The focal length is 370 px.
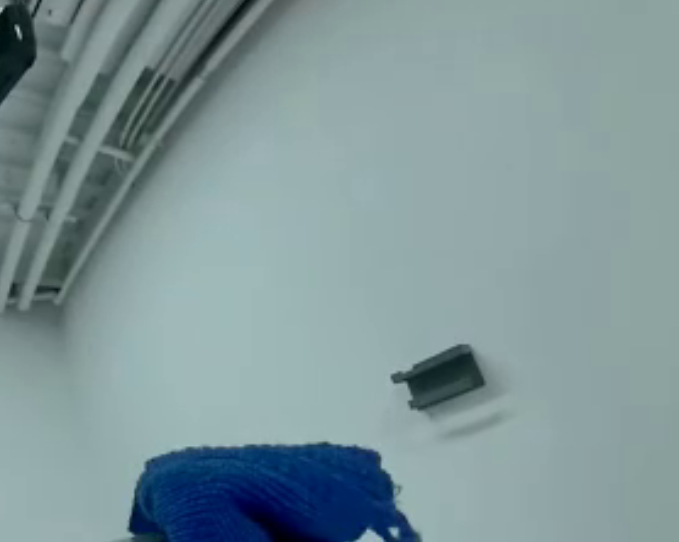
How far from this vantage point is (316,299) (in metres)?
1.095

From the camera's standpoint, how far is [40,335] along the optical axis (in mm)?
1986

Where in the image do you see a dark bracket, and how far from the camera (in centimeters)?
[438, 379], 82.0 centimeters

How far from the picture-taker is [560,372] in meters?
0.745

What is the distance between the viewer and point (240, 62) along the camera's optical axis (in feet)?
4.771

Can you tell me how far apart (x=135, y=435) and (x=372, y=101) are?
174.4 centimetres

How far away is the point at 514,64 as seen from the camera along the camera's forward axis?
0.901 metres

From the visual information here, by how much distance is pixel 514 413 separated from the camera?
2.534ft

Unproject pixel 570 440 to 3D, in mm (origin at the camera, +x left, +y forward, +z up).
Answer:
(-500, 700, -321)

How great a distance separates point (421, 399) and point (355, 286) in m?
0.357

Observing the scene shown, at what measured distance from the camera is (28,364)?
70.60 inches

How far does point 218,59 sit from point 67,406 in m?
2.217

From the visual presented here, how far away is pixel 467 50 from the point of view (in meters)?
0.967

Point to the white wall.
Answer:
[631, 108]

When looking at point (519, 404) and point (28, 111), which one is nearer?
point (519, 404)

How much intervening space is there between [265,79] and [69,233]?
1730mm

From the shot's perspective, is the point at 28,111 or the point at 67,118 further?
the point at 28,111

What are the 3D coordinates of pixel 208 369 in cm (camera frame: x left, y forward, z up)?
(48.3, 128.5, -36.5)

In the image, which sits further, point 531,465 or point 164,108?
point 164,108
